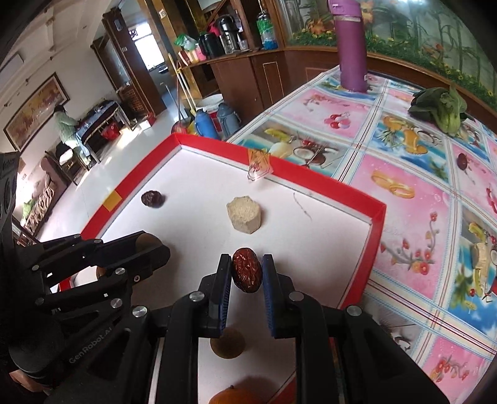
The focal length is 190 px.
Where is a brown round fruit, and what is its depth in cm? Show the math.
Position in the image: (247, 271)
Endpoints: (246, 247), (246, 292)
Span in the image = 292 − 247 = 45 px
Real span ≈ 2.8 cm
Depth = focal length × real span ÷ span in the image = 190 × 2.8 ÷ 45 = 11.8 cm
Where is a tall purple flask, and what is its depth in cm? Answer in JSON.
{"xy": [351, 66], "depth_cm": 25.7}
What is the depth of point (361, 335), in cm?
4.9
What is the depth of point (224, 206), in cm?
17.8
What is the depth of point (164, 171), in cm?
23.2
